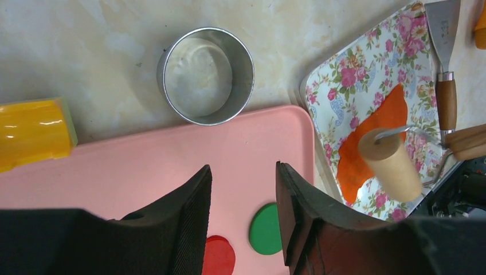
1. Which lies at a greater distance from the gripper's fingertips, the turned wood handle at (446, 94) or the pink board at (118, 172)?
1. the turned wood handle
2. the pink board
1
2. To end up at the tray at (347, 88), does the pink board at (118, 172) have to move farther from the camera or closer to it?
1. closer
2. farther
2
3. If the pink board at (118, 172) were picked up and set down at the tray at (347, 88), which way would it have moved across the image: left or right?
1. left
2. right
2
4. Relative to where the pink board at (118, 172) is in the frame, is the tray at (347, 88) up or down?
1. down
2. up
2
